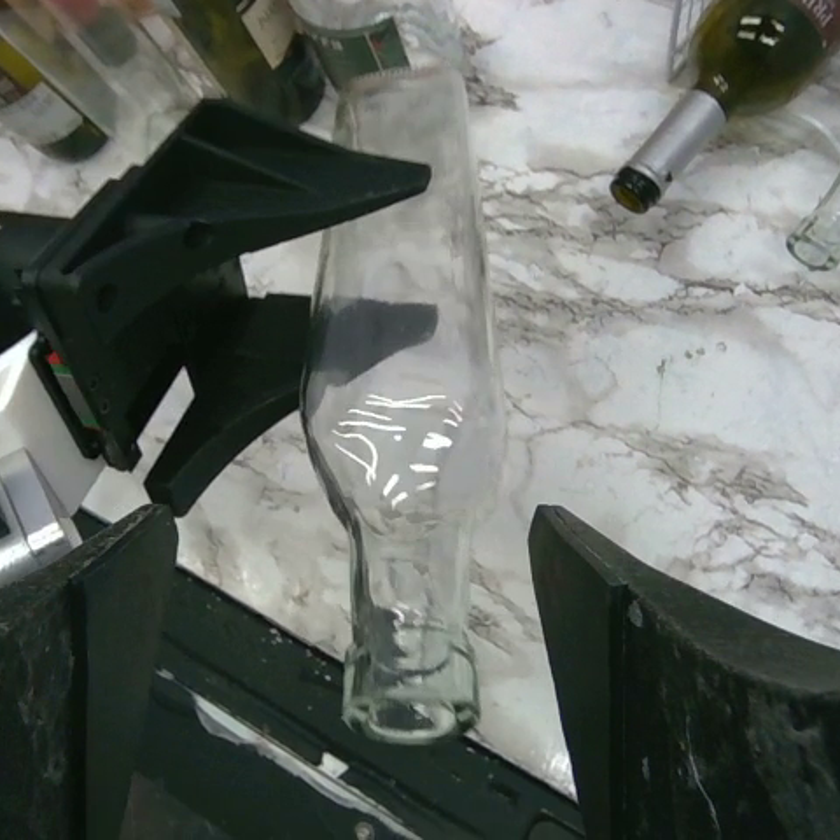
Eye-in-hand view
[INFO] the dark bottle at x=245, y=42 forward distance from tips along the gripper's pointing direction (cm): 38.8
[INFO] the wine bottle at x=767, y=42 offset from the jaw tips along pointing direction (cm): 34.0
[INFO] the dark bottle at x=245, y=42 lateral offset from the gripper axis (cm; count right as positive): -7.6
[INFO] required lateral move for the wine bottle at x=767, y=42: right
